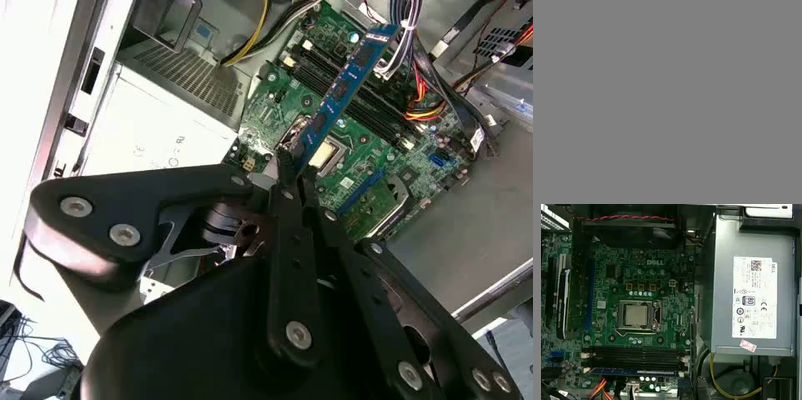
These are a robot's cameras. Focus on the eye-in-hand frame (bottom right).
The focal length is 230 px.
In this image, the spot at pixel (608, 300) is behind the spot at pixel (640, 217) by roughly 14.8 cm.
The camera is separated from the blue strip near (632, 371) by 34.4 cm.
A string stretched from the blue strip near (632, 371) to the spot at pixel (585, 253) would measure 18.5 cm.
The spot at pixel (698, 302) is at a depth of 36.5 cm.
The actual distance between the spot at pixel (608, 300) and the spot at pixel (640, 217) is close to 18.1 cm.
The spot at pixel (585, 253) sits 33.2 cm from the camera.
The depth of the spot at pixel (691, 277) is 36.1 cm.
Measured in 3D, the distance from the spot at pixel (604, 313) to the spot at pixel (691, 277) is 14.7 cm.
